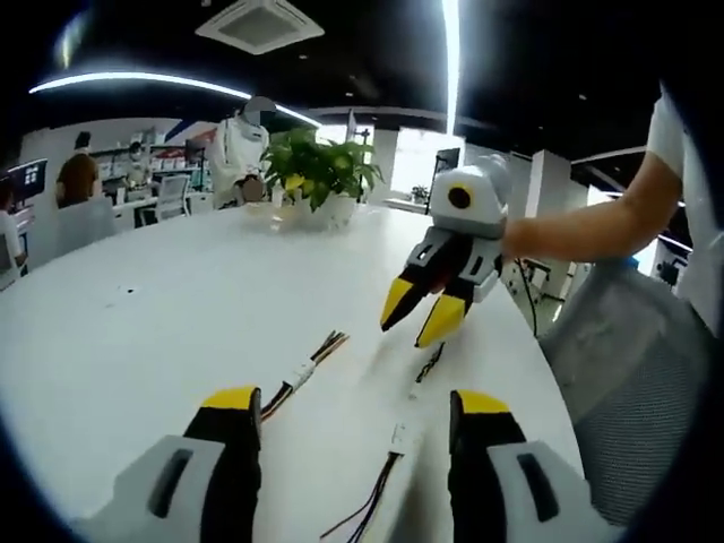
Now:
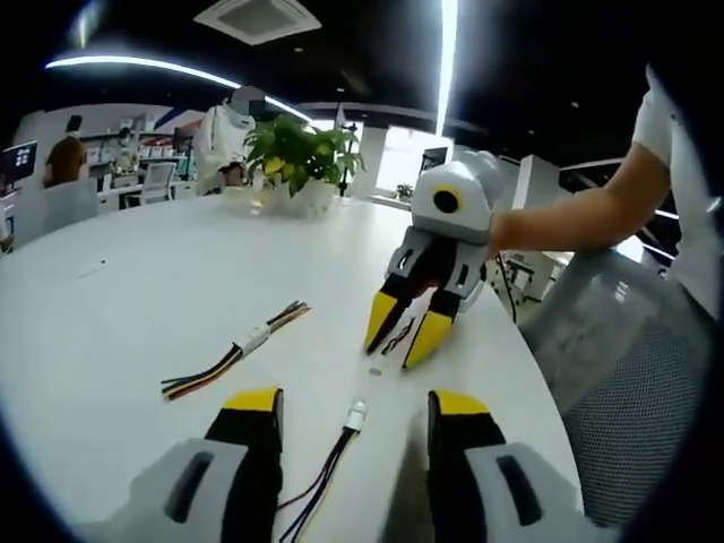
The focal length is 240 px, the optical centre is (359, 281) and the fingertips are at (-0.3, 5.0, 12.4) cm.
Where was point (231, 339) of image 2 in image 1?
[278, 376]
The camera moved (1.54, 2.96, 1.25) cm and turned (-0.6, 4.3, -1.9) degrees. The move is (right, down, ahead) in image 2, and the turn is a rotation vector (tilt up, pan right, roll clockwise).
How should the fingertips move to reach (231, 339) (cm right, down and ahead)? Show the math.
In image 1: (278, 376)
Lens distortion: noticeable, but triangulation still works here
Corrected for the turn = (278, 376) rotated by (0.6, -4.3, 1.9) degrees = (255, 373)
Parallax in y = 373 - 339 = 34 px
Pixels from centre = 373 - 281 = 92 px
Depth = (focal length * move down - pixels from centre * move ahead) / parallax = (240 * 2.96 - 92 * 1.25) / 34 = (710.4 - 115) / 34 = 595.4 / 34 = 17.5 cm
Right of the camera: about -10.6 cm
Down from the camera: about 4.8 cm
From the fingertips = (right, down, depth) - fingertips = (-10.6, 4.8, 17.5) - (-0.3, 5.0, 12.4) = (-10.3, -0.2, 5.1) cm
If I closed now, would that point be between the fingertips? no
